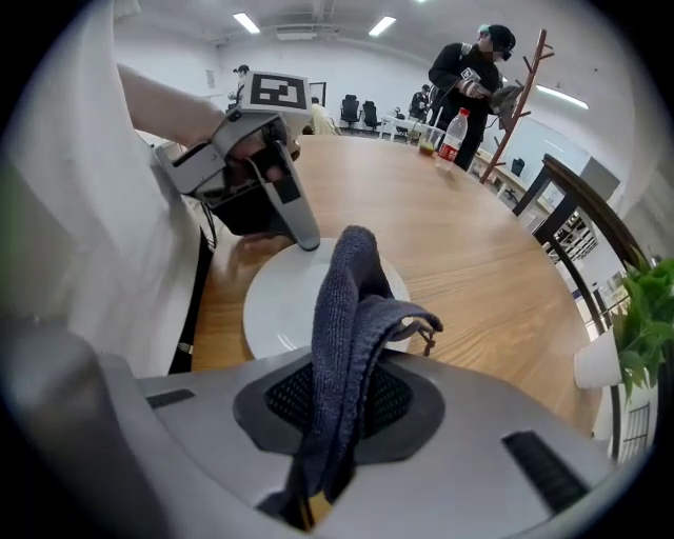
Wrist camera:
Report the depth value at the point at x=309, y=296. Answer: 15.1 cm
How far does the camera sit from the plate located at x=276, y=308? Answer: 14.1 cm
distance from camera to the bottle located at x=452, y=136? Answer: 36.7 cm
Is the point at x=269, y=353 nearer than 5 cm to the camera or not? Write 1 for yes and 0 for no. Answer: 0
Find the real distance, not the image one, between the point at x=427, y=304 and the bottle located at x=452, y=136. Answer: 58.0 cm
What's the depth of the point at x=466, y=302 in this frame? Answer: 16.3 cm
